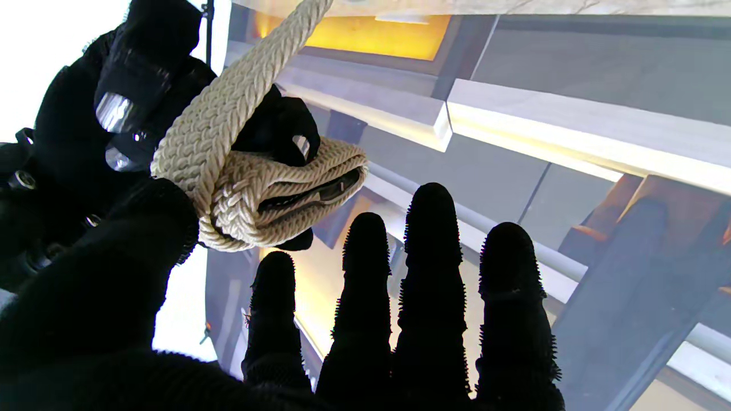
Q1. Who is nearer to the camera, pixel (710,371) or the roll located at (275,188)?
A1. roll located at (275,188)

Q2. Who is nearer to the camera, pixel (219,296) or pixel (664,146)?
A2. pixel (664,146)

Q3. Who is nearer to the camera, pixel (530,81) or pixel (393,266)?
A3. pixel (530,81)

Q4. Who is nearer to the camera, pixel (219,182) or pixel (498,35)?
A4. pixel (219,182)

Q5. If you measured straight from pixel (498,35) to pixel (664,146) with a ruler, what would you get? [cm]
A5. 23.1

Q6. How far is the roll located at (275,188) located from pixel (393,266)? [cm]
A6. 39.6

